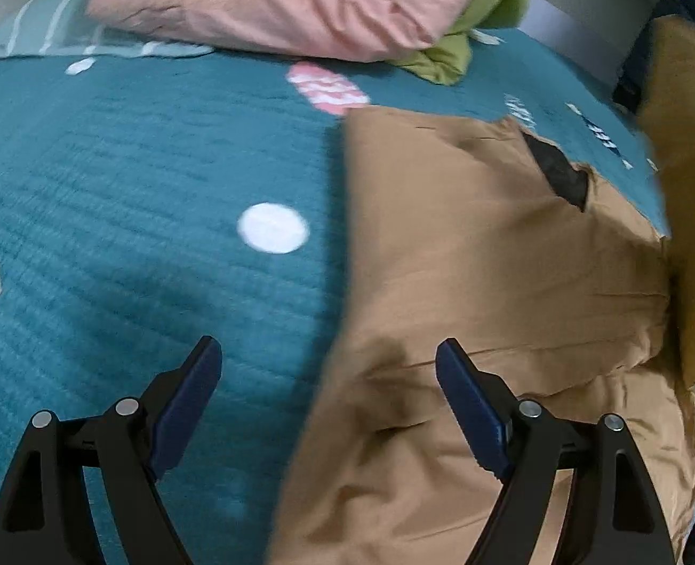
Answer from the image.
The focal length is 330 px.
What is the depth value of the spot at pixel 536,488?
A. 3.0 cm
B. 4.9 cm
B
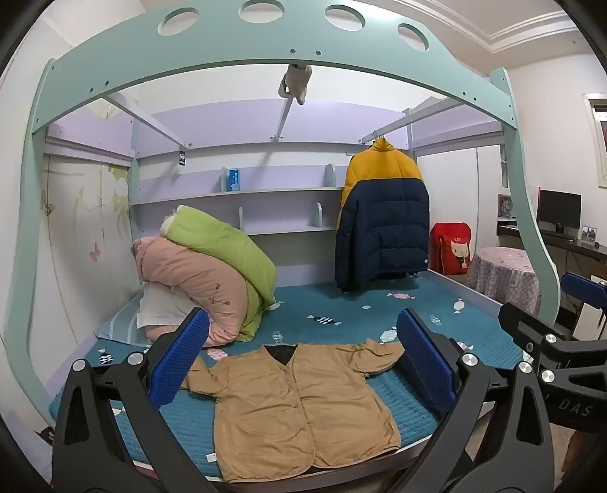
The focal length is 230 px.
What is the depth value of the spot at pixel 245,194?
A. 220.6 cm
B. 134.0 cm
B
